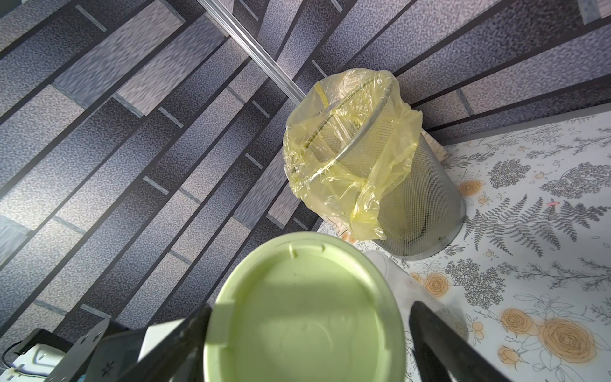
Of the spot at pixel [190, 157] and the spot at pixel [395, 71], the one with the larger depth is the spot at pixel [190, 157].
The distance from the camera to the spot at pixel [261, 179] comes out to 74.4 centimeters.
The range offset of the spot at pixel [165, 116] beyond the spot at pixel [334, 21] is 10.1 centimeters.
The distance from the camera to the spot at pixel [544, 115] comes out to 41.5 centimeters.
